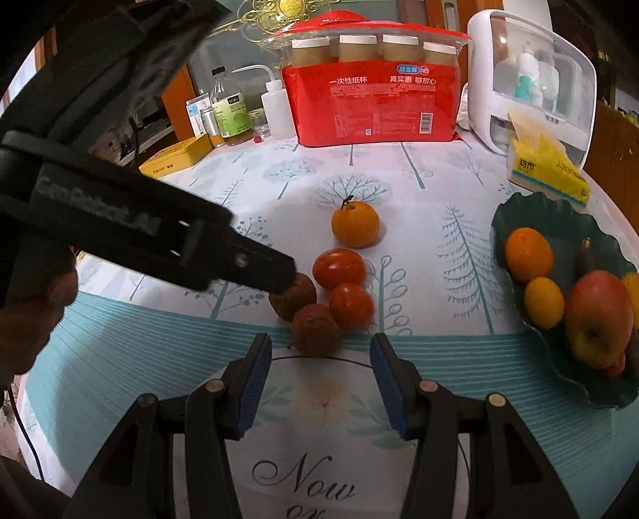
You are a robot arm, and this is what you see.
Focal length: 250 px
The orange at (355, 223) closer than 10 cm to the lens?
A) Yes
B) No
B)

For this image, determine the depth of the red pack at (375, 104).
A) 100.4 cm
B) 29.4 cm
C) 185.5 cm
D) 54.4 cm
B)

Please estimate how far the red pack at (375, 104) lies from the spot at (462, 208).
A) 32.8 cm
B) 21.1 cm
B)

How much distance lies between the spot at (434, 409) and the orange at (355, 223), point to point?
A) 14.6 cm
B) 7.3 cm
A)

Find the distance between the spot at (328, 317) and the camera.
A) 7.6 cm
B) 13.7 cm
B)

